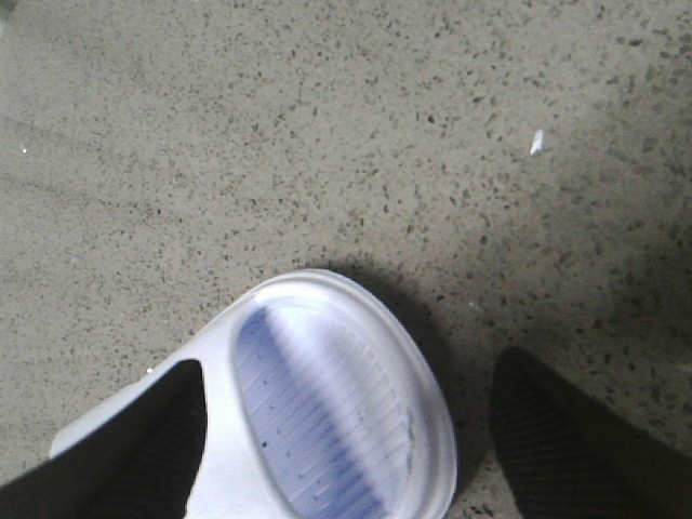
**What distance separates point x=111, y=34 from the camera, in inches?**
Around 13.0 in.

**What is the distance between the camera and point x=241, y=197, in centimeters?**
Around 23.5 cm.

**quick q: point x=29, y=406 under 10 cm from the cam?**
Nope.

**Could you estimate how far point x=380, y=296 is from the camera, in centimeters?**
Around 18.3 cm.

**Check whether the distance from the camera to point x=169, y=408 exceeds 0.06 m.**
Yep.

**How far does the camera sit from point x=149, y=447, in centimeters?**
Around 8.7 cm.

